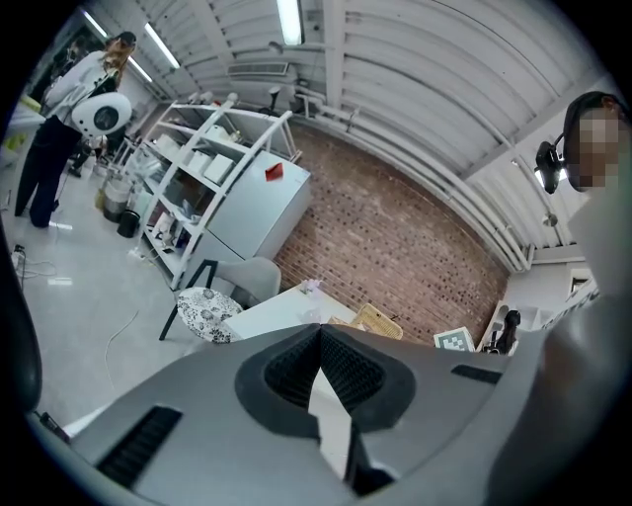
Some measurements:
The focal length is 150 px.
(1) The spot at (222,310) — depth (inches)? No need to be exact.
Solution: 29 in
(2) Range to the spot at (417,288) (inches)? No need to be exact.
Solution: 62 in
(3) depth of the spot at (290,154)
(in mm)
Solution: 1637 mm
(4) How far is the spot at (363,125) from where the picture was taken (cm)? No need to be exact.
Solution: 134 cm
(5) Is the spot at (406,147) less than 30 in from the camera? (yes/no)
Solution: no
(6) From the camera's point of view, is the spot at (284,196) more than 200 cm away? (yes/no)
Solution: no
